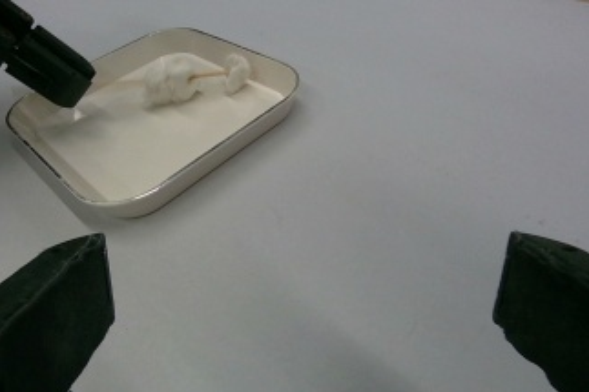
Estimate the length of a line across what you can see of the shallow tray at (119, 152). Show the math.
True size ≈ 16.0 cm
Opposite edges: (44, 177), (272, 60)
Apparent size = √((272 − 44)² + (177 − 60)²) = 256 px
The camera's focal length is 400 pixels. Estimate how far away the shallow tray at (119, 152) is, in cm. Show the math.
Distance from the camera = focal length × true size ÷ apparent size = 400 × 16.0 ÷ 256 = 25.0 cm
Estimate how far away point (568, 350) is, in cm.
7.1
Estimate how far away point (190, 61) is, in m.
0.28
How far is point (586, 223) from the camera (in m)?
0.17
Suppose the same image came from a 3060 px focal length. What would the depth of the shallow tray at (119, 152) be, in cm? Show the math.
Distance from the camera = focal length × true size ÷ apparent size = 3060 × 16.0 ÷ 256 = 191.2 cm
